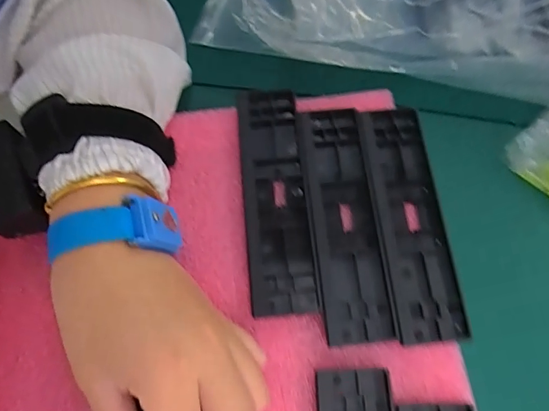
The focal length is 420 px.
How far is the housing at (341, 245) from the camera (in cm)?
27.7
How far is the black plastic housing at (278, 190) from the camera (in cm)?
28.5
